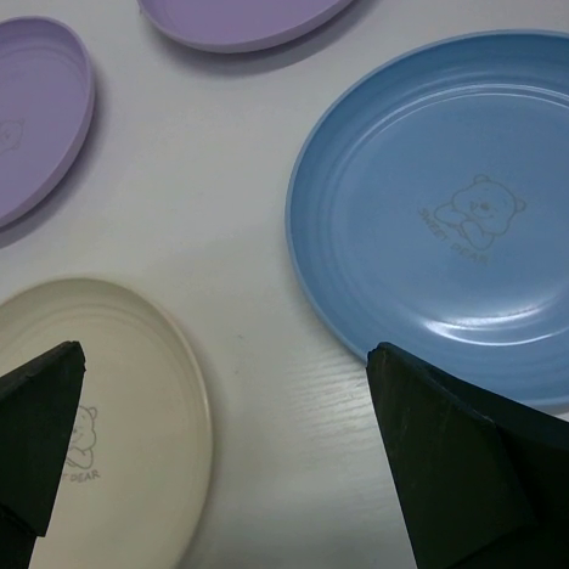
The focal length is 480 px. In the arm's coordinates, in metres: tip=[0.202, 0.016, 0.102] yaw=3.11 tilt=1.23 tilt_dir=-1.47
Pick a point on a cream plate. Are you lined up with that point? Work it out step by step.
Cream plate: pixel (133, 490)
Where the gripper would land if lowered straight down: (300, 395)
Gap right in the picture ≈ -0.096 m
Gap up in the picture ≈ -0.048 m
Picture right, in the arm's axes = (cos(yaw), sin(yaw)) = (cos(3.11), sin(3.11)) = (-1.000, 0.032)
Picture up, in the arm's axes = (-sin(yaw), cos(yaw)) = (-0.032, -1.000)
Move = gap right × picture right + gap up × picture up = -0.096 × (-1.000, 0.032) + (-0.048) × (-0.032, -1.000) = (0.098, 0.045) m
Goal = tip + move = (0.202, 0.016) + (0.098, 0.045) = (0.300, 0.061) m
Length of the move = √(0.098² + 0.045²) = 0.108 m
Lined up (within 0.02 m)? 0.108 ≥ 0.02, so no
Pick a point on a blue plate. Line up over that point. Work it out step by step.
Blue plate: pixel (449, 207)
Where the gripper would land if lowered straight down: (300, 395)
Gap right in the picture ≈ 0.087 m
Gap up in the picture ≈ 0.094 m
Picture right, in the arm's axes = (cos(yaw), sin(yaw)) = (cos(3.11), sin(3.11)) = (-1.000, 0.032)
Picture up, in the arm's axes = (-sin(yaw), cos(yaw)) = (-0.032, -1.000)
Move = gap right × picture right + gap up × picture up = 0.087 × (-1.000, 0.032) + 0.094 × (-0.032, -1.000) = (-0.090, -0.091) m
Goal = tip + move = (0.202, 0.016) + (-0.090, -0.091) = (0.112, -0.075) m
Length of the move = √((-0.090)² + (-0.091)²) = 0.128 m
Lined up to begin with (within 0.02 m)? 0.128 ≥ 0.02, so no
